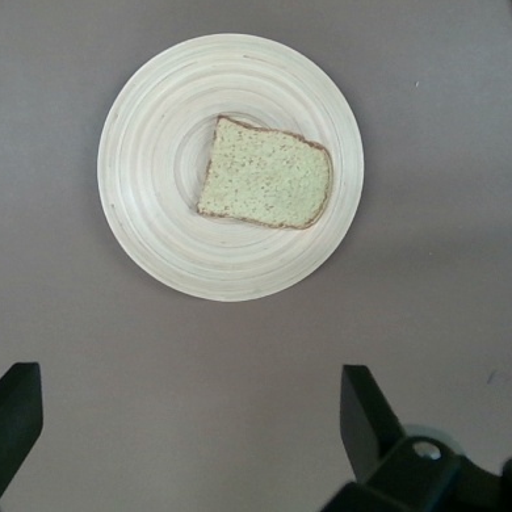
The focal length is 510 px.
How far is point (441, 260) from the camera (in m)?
0.62
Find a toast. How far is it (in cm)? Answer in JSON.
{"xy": [264, 172], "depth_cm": 58.6}
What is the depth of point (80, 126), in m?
0.61
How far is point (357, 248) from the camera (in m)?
0.63
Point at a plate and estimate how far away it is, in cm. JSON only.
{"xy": [151, 172], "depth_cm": 60.4}
